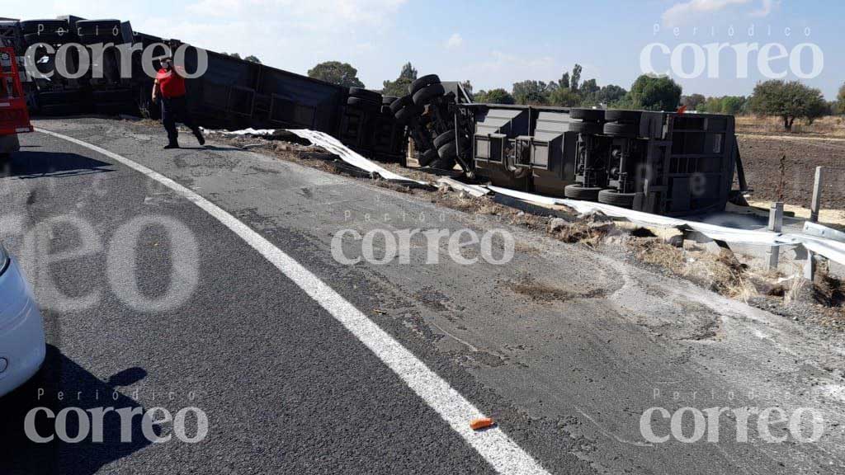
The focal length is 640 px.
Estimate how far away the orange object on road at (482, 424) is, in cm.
338.5
